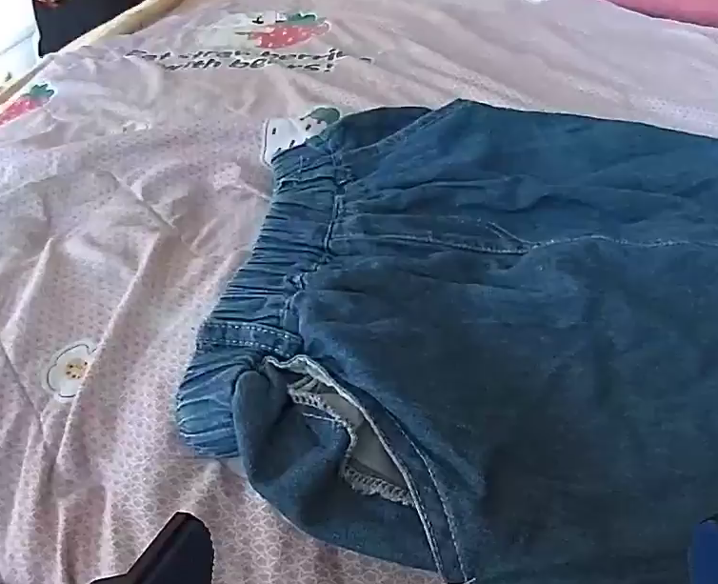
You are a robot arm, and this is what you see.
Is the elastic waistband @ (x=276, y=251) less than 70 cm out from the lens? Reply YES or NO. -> YES.
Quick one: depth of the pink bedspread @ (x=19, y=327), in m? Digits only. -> 0.254
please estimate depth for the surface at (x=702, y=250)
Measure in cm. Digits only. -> 24.9
